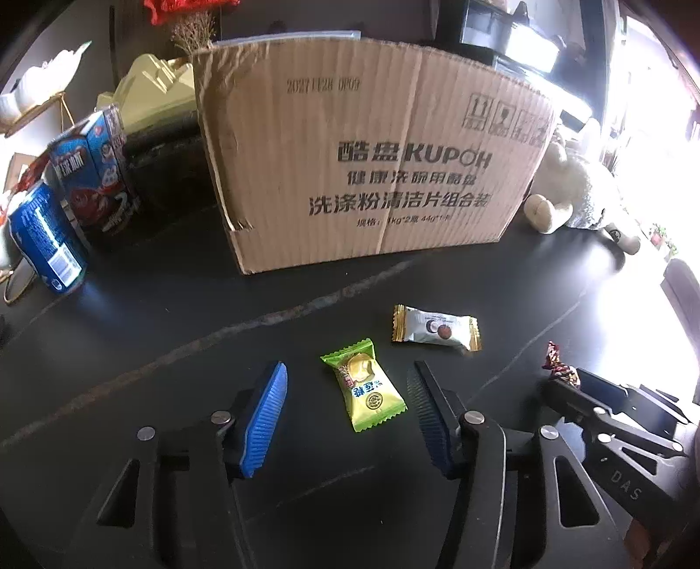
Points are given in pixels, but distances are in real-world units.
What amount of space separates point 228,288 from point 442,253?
0.169m

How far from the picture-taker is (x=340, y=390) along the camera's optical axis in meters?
0.141

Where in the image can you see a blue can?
[45, 238]

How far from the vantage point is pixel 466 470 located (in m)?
0.057

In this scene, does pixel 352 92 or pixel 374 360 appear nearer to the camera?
pixel 352 92

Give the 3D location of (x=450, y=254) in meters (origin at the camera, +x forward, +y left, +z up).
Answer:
(0.212, -0.087, 0.036)

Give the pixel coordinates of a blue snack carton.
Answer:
(89,174)

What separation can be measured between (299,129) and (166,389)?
16.2 cm

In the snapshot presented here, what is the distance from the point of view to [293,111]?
0.325 feet

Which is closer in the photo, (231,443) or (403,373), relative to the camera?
(231,443)

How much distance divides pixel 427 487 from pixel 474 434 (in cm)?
7.0

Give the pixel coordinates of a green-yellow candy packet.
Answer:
[366,385]

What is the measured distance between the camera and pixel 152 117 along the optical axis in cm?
21.3

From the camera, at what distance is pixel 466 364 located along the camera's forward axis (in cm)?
15.3

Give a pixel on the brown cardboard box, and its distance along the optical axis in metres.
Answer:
[372, 166], 0.135 metres

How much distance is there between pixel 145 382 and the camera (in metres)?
0.130

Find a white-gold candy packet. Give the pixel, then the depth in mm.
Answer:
(435,328), 156 mm

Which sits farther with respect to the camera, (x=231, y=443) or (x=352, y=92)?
(x=352, y=92)

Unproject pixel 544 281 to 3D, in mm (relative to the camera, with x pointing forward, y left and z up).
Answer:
(204, -186, 15)

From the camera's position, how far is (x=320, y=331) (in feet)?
0.532

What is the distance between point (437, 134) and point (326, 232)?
0.303ft

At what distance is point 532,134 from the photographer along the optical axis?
0.126 meters
